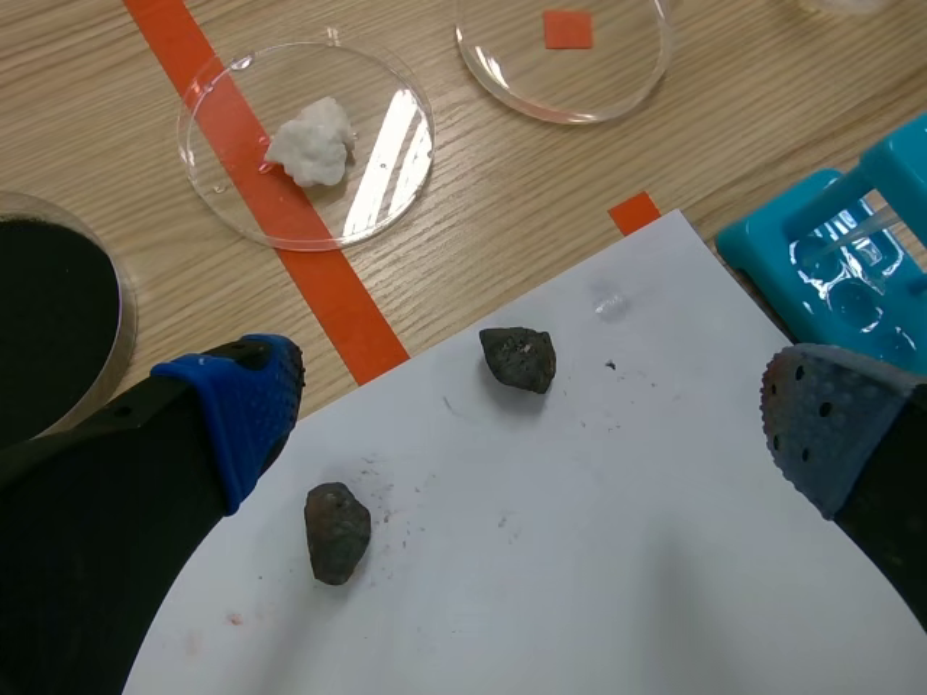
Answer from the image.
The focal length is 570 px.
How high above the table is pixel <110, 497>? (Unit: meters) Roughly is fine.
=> 0.12
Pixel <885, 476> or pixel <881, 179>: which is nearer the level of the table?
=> pixel <881, 179>
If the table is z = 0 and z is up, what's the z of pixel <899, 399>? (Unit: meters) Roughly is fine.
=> 0.13
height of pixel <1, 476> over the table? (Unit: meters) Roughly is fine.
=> 0.13
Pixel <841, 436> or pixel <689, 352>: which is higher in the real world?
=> pixel <841, 436>
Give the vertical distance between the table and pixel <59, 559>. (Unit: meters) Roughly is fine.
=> 0.12
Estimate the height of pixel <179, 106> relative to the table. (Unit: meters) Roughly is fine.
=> 0.00
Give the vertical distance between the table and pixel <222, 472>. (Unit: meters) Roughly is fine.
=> 0.10
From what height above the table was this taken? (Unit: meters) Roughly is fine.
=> 0.19
